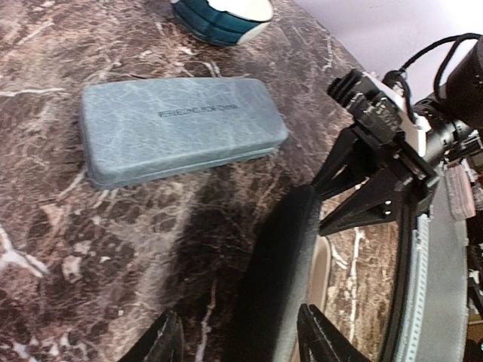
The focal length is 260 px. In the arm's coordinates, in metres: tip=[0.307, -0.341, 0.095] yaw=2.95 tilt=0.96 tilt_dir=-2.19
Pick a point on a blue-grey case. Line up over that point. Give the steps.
Blue-grey case: at (149, 128)
Where the gripper would land: (178, 307)
Offset right in the image: about -0.038 m
Offset up in the image: about 0.105 m
Image right, in the arm's axes = (cos(yaw), sin(yaw)) = (cos(2.95), sin(2.95)) = (-0.982, 0.190)
Image up, in the arm's axes = (-sin(yaw), cos(yaw)) = (-0.190, -0.982)
Move = offset right * image right + offset up * image up = -0.038 * (-0.982, 0.190) + 0.105 * (-0.190, -0.982) = (0.017, -0.110) m
New position = tip + move = (0.307, -0.341) + (0.017, -0.110) = (0.324, -0.451) m
Distance to move = sqrt(0.017^2 + (-0.110)^2) = 0.111 m
Lined up to begin with (within 0.02 m)? 0.111 >= 0.02, so no
